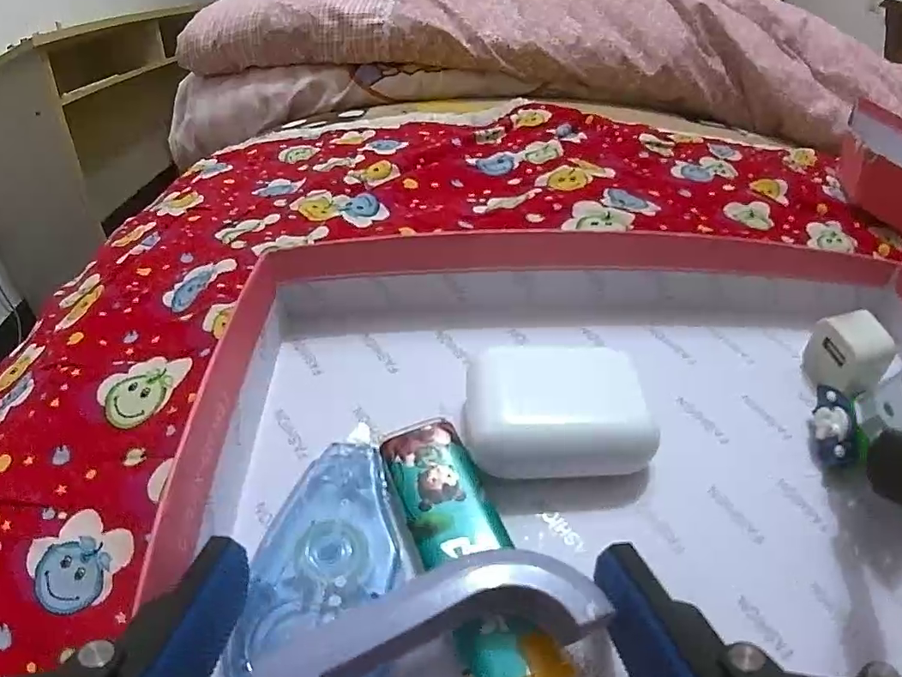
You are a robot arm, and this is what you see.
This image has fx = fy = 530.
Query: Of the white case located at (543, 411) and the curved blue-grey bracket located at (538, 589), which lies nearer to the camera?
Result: The curved blue-grey bracket.
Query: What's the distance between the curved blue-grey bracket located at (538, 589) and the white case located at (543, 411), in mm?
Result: Approximately 52 mm.
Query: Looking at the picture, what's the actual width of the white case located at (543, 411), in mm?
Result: Approximately 52 mm.
